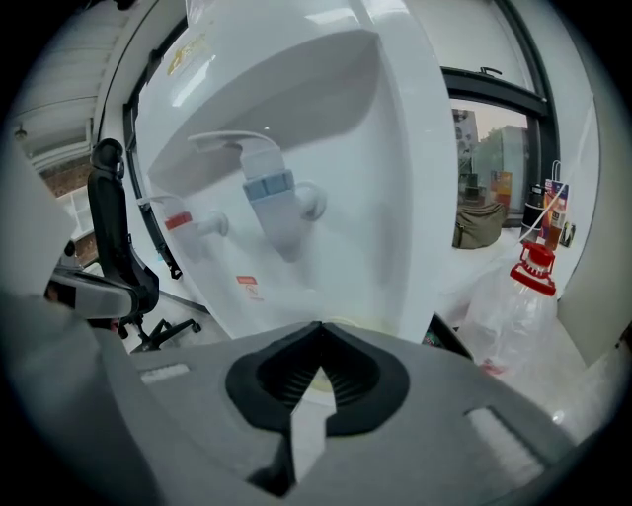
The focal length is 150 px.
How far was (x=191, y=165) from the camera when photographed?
106 millimetres

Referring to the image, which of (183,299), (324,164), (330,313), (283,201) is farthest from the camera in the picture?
(183,299)

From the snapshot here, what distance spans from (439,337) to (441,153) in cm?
58.4

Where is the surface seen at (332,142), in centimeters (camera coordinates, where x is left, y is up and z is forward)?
(-0.9, 6.7, 8.1)

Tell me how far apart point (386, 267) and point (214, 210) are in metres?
0.174

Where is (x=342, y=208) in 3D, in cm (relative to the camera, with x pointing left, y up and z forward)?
(-1.7, 2.9, 10.2)

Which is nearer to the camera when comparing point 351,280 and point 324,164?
point 324,164

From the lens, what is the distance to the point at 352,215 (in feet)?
0.333

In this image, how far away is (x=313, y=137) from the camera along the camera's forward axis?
0.083 meters

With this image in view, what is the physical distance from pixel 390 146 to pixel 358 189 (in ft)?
0.104

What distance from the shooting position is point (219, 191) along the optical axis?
0.408 feet

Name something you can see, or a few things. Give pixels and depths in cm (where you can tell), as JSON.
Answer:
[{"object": "blue tap", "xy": [269, 188], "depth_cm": 6.0}, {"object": "red cap", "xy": [537, 254]}]

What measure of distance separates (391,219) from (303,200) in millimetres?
62

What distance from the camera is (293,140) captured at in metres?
0.086

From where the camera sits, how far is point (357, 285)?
0.128 meters

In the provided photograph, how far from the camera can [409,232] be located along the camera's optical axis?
3.07 inches

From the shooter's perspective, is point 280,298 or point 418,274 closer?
point 418,274

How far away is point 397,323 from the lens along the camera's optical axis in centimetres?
11.3
